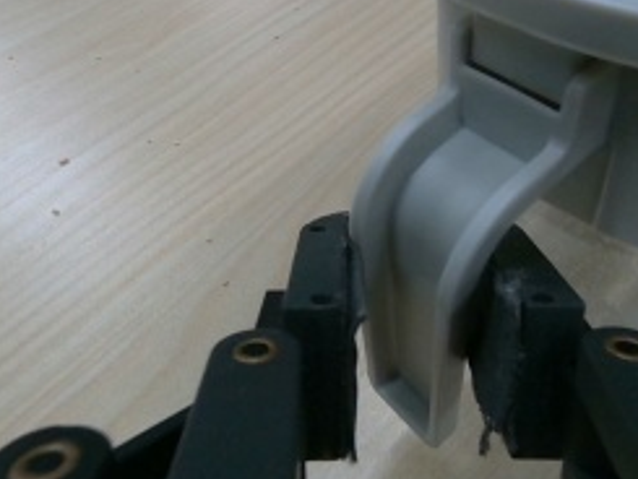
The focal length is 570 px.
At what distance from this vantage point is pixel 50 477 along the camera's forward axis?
57 millimetres

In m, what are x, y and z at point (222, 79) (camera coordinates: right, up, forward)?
(-0.044, 0.074, 0.261)

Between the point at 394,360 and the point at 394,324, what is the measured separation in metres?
0.010

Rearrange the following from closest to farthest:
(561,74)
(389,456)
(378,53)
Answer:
(561,74), (389,456), (378,53)

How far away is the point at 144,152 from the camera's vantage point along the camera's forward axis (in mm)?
240

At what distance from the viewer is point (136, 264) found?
0.667 feet

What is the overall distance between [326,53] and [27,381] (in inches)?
6.94

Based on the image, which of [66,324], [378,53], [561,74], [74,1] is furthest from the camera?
[74,1]

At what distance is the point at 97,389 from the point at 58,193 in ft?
0.309

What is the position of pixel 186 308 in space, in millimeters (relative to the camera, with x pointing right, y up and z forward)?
(-42, -22, 187)

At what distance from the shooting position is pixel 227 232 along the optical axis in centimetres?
20.3

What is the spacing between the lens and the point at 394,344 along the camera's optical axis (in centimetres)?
10.1

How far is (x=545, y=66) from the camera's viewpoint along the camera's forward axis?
69 millimetres

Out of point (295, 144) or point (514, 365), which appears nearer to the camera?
point (514, 365)

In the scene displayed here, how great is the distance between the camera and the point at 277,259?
0.192 m

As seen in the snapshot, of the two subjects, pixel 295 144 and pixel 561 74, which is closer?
pixel 561 74

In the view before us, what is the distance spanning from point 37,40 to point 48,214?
143 mm

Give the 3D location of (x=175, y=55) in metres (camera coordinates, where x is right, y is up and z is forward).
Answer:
(-0.070, 0.091, 0.281)

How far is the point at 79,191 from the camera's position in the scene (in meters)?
0.233

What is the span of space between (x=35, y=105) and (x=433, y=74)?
189mm

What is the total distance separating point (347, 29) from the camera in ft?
0.868

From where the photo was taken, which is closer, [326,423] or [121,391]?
[326,423]

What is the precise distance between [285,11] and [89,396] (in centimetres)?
20.4
